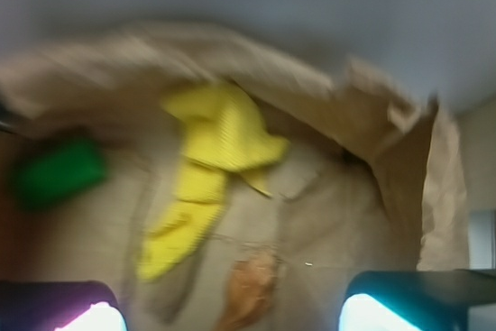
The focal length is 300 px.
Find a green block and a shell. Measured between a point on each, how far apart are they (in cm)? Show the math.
Green block: at (59, 170), depth ~ 20.2 cm
Shell: at (247, 290), depth ~ 18.7 cm
Gap across the image ~ 14.9 cm
Depth gap = 20.2 - 18.7 = 1.5 cm
Straight-line distance = sqrt(gap across the image**2 + depth gap**2) = sqrt(14.9**2 + 1.5**2) = 15.0 cm
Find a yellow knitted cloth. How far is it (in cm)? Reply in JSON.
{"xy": [211, 157], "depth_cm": 18.3}
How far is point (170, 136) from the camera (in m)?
0.220
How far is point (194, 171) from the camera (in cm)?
20.6
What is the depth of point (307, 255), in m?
0.211
